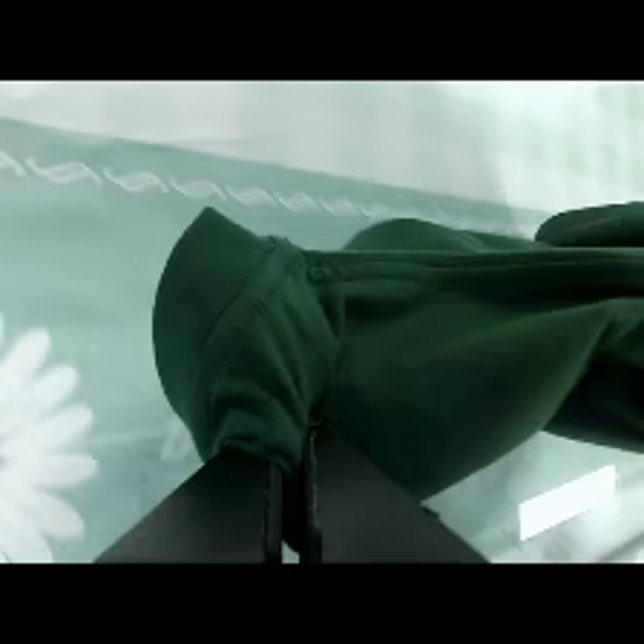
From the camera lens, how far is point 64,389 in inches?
11.36

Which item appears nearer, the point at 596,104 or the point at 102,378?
the point at 102,378

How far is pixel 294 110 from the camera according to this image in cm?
39.3

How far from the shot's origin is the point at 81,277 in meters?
0.297

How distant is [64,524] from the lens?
0.937ft

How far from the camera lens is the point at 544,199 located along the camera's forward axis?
591mm

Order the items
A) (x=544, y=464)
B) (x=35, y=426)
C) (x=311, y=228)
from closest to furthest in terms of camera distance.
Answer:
(x=35, y=426) → (x=311, y=228) → (x=544, y=464)

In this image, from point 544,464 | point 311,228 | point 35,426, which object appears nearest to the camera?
point 35,426

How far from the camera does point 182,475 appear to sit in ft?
1.070

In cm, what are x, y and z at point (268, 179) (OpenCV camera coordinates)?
(-1.7, -8.4, 37.5)

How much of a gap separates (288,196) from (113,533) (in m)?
0.198

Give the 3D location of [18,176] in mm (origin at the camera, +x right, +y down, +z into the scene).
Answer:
(-115, -64, 282)

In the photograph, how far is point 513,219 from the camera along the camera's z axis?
552mm

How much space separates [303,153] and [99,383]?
7.10 inches

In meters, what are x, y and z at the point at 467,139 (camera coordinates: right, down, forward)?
(0.124, -0.144, 0.512)

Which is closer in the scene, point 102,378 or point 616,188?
point 102,378

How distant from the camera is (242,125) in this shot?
366 millimetres

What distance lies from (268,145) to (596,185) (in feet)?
1.369

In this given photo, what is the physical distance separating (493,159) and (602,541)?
1.203 ft

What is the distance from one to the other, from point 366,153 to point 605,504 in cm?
42.2

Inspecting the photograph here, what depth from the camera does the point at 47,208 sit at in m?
0.289

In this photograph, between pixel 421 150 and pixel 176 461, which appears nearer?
pixel 176 461

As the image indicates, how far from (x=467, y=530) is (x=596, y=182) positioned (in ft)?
1.223
